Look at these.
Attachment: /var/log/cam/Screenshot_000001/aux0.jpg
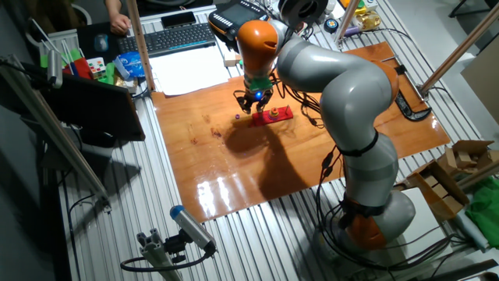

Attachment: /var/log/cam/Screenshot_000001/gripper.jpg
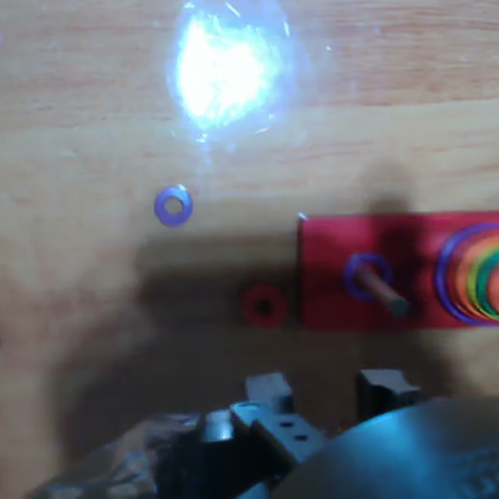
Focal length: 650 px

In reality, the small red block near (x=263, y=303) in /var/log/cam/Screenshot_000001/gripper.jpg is 0.9 inches wide.
